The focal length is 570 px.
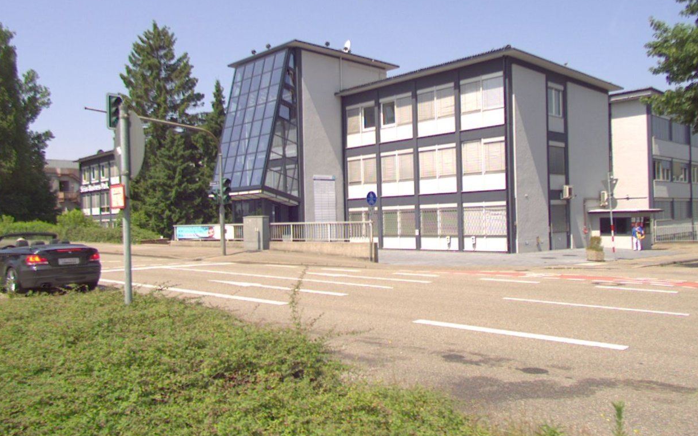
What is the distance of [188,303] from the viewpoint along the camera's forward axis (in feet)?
37.0

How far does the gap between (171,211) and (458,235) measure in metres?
21.7

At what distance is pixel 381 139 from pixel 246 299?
2769cm

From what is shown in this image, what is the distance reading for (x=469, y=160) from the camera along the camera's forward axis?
33134mm

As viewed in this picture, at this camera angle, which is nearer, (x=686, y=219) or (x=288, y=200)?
(x=288, y=200)

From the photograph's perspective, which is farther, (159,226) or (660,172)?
(660,172)

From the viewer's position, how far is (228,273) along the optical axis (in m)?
18.2

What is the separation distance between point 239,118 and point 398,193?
13720mm

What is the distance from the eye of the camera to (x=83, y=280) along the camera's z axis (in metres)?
12.3

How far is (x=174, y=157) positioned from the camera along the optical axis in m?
42.6

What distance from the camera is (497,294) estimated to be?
12108 millimetres

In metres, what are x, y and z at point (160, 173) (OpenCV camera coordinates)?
(-15.00, -3.45, 45.68)

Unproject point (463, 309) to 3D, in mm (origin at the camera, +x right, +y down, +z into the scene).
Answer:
(1996, 1556, 9949)

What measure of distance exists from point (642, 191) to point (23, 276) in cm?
4727

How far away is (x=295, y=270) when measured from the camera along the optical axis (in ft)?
64.9

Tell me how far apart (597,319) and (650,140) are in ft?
144

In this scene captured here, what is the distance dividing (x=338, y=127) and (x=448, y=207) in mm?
10713

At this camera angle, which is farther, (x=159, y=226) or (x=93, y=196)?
(x=93, y=196)

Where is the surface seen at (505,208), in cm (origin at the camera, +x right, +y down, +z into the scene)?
(867, -52, 3159)

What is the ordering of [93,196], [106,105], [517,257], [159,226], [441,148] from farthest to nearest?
[93,196]
[159,226]
[441,148]
[517,257]
[106,105]

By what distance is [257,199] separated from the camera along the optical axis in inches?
1465

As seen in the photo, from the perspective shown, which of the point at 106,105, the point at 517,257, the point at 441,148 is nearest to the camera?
the point at 106,105

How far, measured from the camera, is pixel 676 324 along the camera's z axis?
333 inches
